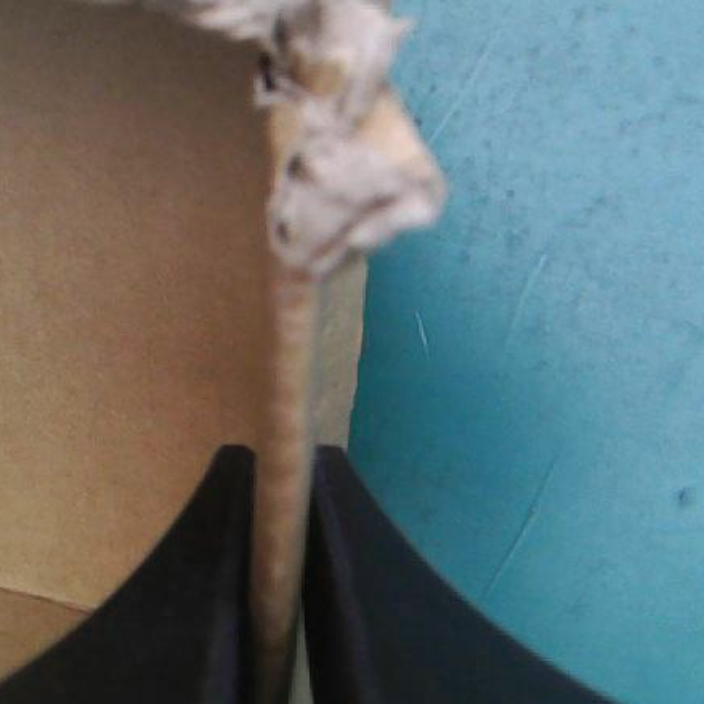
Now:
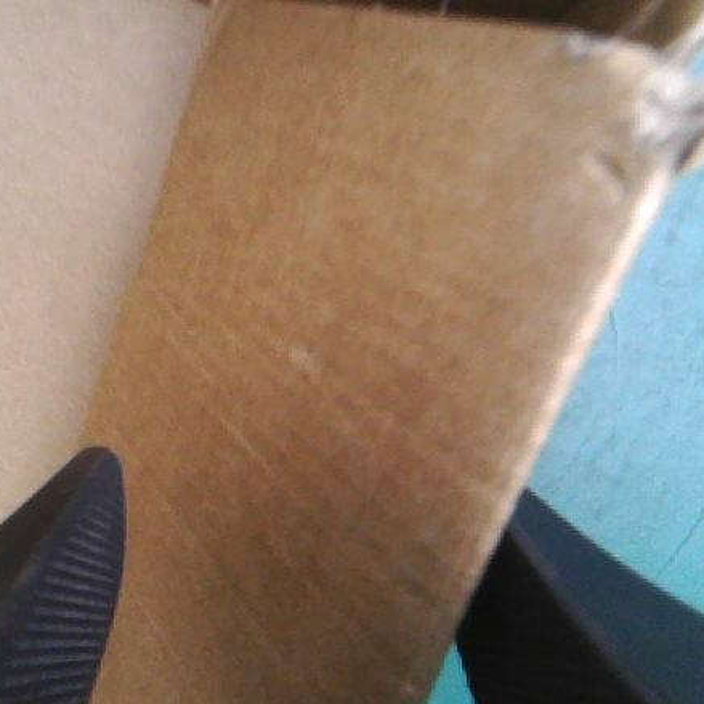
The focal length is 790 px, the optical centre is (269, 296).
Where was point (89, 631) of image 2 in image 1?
on the gripper
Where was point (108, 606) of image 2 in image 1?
on the gripper
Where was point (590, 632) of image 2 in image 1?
on the gripper
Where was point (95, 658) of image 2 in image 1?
on the gripper
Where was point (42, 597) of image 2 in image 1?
on the gripper
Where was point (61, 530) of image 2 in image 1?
on the gripper
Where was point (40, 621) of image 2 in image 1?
on the gripper
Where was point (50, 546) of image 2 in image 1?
on the gripper
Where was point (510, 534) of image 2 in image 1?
on the gripper
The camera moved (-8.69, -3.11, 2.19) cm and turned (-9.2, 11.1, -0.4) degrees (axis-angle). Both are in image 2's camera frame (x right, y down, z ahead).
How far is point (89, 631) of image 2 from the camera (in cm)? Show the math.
Match in image 1: it moves with the camera, so can't triangulate
Depth by eye ≈ 10.4 cm
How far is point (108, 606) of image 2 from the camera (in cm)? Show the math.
Match in image 1: it moves with the camera, so can't triangulate
Depth by eye ≈ 11.2 cm
